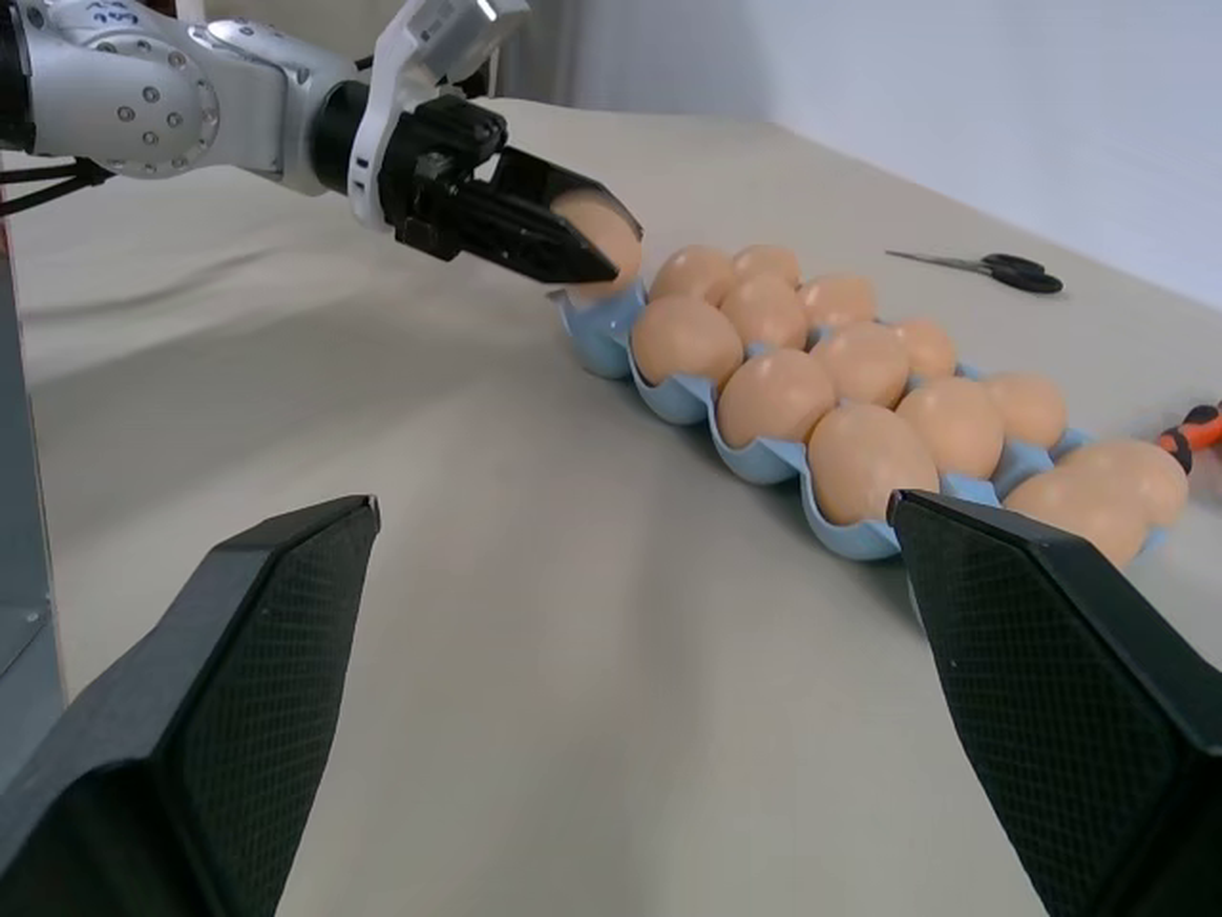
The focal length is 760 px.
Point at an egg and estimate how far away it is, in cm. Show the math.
Location: (867, 453)
Edge pixels: (816, 486), (916, 435)
Size in the image = √((916 - 816)² + (486 - 435)²) = 112 px
Physical size ≈ 4.2 cm
Distance = focal length · physical size / size in the image = 760 · 4.2 / 112 = 28.5 cm
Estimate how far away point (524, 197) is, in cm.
33.7
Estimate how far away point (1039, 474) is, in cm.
28.2
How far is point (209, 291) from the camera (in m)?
0.374
